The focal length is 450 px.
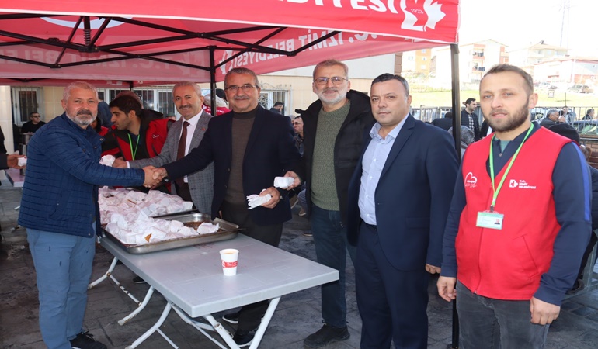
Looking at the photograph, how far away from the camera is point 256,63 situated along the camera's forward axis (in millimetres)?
5062

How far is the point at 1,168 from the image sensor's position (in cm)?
337

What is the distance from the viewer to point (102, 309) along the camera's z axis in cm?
388

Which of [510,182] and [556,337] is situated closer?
[510,182]

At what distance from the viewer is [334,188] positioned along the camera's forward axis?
9.70ft

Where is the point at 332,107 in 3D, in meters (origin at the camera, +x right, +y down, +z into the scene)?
(0.22, -0.44, 2.98)

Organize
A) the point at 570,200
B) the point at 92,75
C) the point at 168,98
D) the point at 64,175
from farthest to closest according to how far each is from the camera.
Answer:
the point at 168,98 > the point at 92,75 > the point at 64,175 > the point at 570,200

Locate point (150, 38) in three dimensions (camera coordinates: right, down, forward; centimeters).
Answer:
(-155, -142, 472)

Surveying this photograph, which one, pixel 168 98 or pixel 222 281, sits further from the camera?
pixel 168 98

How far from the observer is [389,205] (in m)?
2.37

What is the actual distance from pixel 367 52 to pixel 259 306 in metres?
2.21

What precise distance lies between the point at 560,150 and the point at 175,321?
3047mm

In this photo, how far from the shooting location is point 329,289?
314 centimetres

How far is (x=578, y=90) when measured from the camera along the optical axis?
44.6 m

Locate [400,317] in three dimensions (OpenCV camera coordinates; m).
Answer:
(0.55, 0.77, 2.44)

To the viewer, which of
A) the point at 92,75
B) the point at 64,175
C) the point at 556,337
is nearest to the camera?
the point at 64,175

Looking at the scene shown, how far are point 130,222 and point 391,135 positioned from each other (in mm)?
1731

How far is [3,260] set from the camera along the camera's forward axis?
524cm

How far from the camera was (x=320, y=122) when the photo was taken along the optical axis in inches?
120

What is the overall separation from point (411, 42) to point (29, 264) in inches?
185

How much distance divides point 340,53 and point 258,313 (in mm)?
2300

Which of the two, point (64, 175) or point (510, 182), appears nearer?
point (510, 182)

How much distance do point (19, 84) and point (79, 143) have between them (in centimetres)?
555
